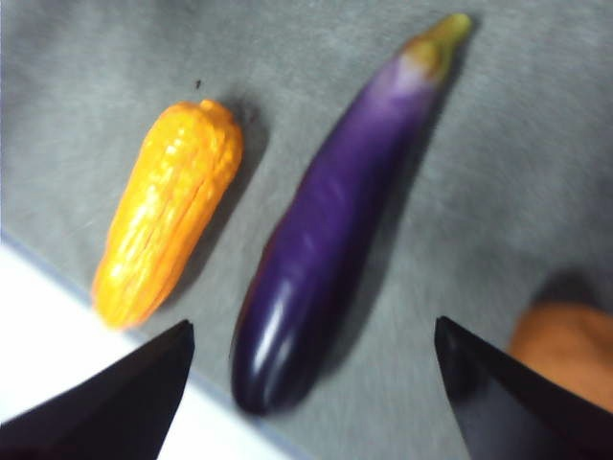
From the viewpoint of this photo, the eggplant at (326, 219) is 182 millimeters away.
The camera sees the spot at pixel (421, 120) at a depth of 189 millimeters.
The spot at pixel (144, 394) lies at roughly 93 millimeters from the camera.
